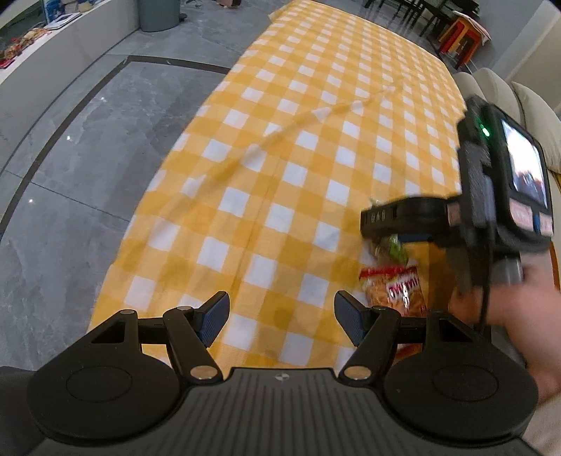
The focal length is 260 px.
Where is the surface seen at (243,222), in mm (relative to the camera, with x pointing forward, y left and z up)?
(262, 39, 11)

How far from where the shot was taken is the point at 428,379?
0.173 ft

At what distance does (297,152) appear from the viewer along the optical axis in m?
0.31

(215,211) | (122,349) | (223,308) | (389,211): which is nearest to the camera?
(122,349)

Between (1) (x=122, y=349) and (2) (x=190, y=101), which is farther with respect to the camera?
(2) (x=190, y=101)

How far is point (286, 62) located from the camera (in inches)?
15.62

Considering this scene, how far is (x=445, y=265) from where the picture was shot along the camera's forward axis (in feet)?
0.88

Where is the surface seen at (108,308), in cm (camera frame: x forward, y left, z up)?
(19.6, 15.9, -6.8)

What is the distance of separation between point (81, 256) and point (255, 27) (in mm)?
1459

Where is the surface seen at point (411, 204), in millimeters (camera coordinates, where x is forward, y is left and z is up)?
(194, -106, 24)

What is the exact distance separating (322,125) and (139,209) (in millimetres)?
262

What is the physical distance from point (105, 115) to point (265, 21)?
1150 millimetres

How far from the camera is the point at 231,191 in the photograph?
0.895 feet

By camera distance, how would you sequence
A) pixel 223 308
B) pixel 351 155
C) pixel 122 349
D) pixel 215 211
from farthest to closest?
pixel 351 155 > pixel 215 211 > pixel 223 308 > pixel 122 349

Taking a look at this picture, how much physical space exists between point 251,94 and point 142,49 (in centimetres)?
114.3

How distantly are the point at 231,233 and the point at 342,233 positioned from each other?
0.391 ft

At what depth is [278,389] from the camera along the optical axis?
0.06 metres

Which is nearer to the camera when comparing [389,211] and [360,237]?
[389,211]

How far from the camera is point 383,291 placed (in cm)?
24.5

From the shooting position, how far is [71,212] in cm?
59.1

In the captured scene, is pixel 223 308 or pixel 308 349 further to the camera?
pixel 308 349

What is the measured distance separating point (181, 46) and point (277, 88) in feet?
3.49

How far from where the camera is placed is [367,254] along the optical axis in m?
0.28
